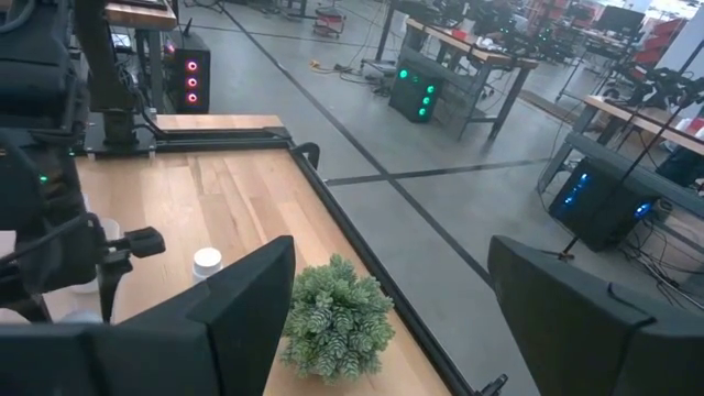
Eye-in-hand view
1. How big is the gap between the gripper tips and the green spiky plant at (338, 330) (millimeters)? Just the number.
310
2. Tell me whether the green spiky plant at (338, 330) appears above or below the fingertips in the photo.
below
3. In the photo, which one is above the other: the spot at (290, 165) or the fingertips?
the spot at (290, 165)
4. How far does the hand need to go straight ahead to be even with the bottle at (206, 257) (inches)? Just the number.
13
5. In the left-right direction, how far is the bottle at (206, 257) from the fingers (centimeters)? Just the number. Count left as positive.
+21
